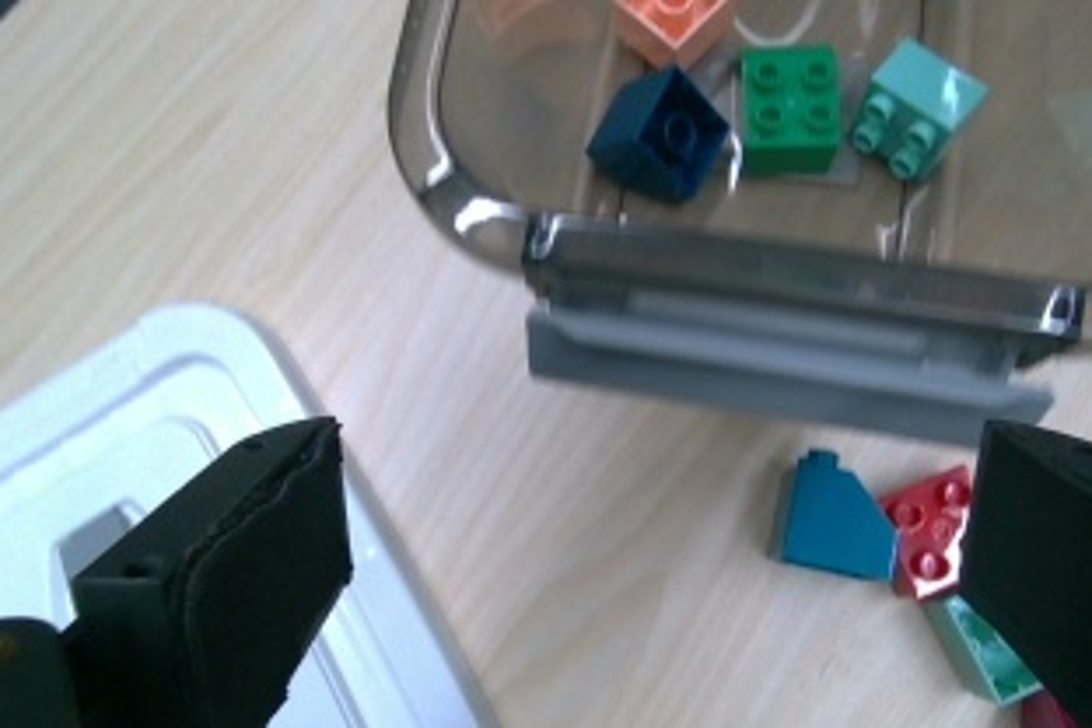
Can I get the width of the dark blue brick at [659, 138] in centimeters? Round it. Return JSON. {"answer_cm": 4}
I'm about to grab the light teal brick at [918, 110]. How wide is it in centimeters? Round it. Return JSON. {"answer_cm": 3}
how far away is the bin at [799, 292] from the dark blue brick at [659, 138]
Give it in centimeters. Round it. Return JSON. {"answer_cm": 14}
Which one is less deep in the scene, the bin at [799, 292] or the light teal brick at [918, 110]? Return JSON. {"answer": "bin"}
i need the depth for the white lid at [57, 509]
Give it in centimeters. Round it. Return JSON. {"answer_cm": 27}
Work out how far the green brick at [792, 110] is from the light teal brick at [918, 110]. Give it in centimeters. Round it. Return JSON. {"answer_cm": 4}
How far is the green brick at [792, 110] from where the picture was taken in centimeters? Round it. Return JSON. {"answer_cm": 26}
